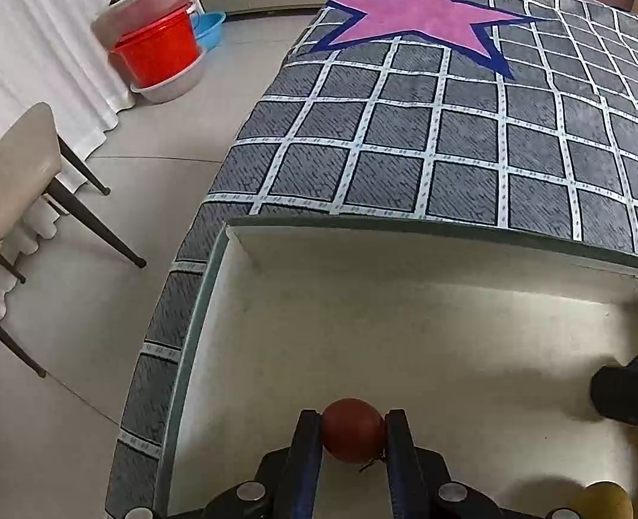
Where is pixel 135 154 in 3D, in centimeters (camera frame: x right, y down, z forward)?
(-66.5, -40.2, 119.7)

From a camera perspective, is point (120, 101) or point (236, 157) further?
point (120, 101)

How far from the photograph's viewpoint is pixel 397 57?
0.798 feet

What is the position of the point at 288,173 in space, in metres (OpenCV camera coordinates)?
(-0.017, -0.046, 0.196)

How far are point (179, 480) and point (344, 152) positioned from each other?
0.174m

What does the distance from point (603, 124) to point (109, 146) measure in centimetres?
154.9

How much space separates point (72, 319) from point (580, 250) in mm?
1139

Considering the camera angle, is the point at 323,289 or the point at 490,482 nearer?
the point at 490,482

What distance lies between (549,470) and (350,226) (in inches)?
4.66

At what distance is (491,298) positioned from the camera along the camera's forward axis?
5.49 inches

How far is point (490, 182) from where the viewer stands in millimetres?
173

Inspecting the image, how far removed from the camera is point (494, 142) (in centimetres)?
18.7

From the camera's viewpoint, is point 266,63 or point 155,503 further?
point 266,63

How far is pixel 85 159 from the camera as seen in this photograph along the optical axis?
1.257 meters

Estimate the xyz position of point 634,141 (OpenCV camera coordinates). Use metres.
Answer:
(0.208, -0.094, 0.176)

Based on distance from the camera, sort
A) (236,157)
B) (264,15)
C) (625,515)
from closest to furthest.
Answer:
(625,515), (236,157), (264,15)

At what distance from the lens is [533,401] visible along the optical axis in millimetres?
116

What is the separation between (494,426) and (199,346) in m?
0.111

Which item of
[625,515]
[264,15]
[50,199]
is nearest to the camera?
[625,515]

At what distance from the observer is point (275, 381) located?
0.139m

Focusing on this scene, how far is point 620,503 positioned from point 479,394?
0.231ft

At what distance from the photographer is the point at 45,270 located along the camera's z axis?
40.51 inches

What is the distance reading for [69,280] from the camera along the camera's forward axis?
973mm
